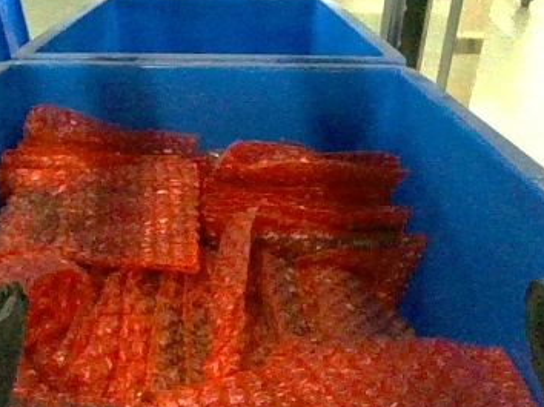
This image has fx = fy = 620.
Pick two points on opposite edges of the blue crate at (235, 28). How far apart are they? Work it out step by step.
True size ≈ 35.8 cm
Edges: (56, 27), (369, 29)
Apparent size = √((369 - 56)² + (29 - 27)²) = 313 px
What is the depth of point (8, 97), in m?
0.502
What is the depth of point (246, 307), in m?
0.368
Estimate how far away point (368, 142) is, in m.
0.538
